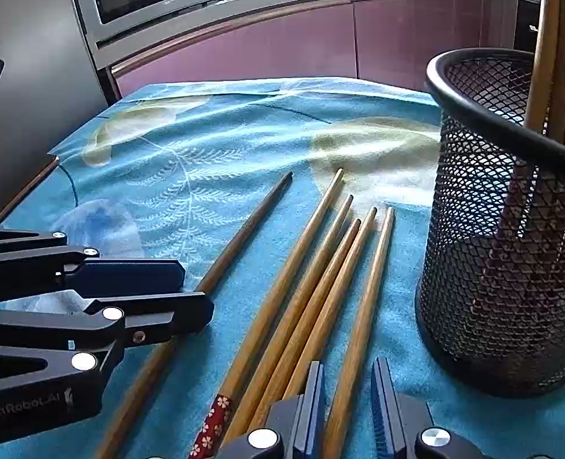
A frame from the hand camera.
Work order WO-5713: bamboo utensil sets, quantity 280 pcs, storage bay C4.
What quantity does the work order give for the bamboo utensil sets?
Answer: 280 pcs
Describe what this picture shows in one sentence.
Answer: Several wooden chopsticks lie on a blue patterned tablecloth beside a black mesh holder, with black robotic gripper parts reaching in from the left and bottom.
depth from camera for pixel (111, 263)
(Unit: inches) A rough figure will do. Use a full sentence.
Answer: Pixel (111, 263) appears at a camera distance of 6 inches.
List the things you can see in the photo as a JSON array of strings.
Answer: ["wooden chopsticks", "black mesh holder", "blue patterned tablecloth", "black robot grippers"]
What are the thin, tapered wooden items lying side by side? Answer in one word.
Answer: Chopsticks
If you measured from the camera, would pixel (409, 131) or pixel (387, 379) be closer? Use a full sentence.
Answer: Of pixel (409, 131) and pixel (387, 379), the camera is closer to pixel (387, 379).
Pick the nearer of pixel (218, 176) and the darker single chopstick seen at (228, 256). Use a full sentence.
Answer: Checking pixel (218, 176) against the darker single chopstick seen at (228, 256), the one with less depth is the darker single chopstick seen at (228, 256).
